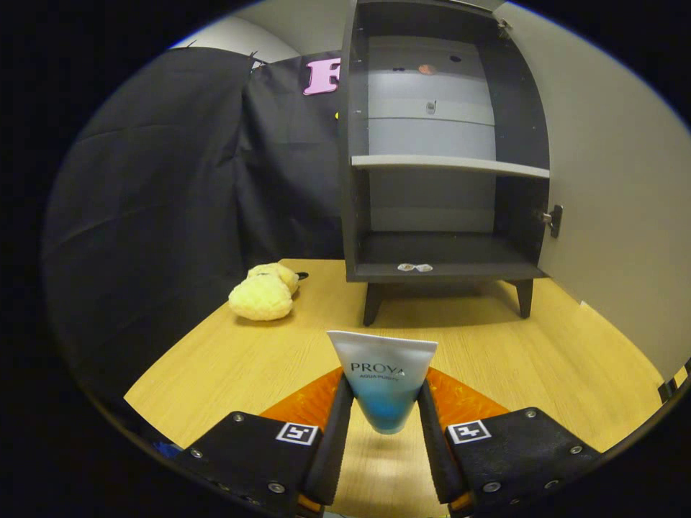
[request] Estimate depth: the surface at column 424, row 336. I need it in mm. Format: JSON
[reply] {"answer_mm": 359}
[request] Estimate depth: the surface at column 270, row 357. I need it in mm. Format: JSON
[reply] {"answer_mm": 354}
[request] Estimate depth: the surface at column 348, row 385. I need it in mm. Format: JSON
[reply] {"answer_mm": 115}
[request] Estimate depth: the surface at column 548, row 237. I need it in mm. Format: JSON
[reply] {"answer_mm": 259}
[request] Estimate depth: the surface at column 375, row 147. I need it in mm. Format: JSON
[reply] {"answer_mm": 517}
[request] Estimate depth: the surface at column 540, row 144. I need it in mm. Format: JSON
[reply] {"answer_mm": 252}
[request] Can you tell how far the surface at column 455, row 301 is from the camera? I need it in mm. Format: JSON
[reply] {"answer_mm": 447}
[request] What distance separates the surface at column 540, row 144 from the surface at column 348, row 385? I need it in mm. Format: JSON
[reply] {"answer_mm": 473}
